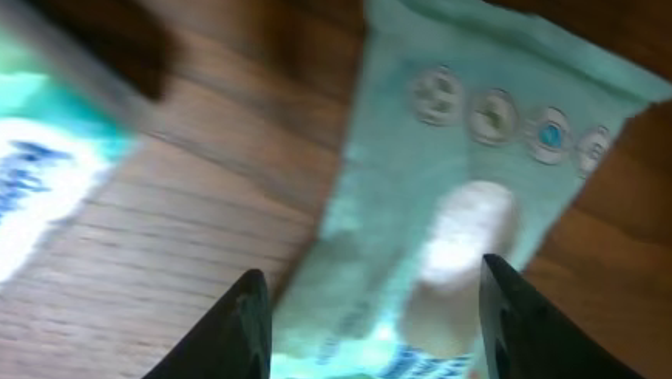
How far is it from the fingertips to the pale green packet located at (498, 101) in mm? 83 millimetres
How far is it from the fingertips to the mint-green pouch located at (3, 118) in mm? 77 millimetres
